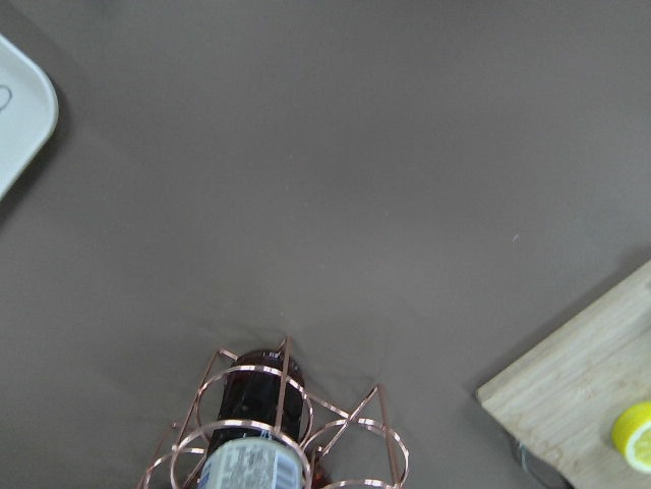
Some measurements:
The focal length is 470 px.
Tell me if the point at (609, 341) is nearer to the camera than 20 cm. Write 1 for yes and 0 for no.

0

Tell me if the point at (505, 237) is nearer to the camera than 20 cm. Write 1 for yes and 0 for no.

0

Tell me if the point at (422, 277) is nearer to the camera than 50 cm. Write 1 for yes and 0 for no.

1

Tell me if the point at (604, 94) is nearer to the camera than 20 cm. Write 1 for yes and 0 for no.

0

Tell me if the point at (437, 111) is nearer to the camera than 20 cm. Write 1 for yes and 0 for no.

0

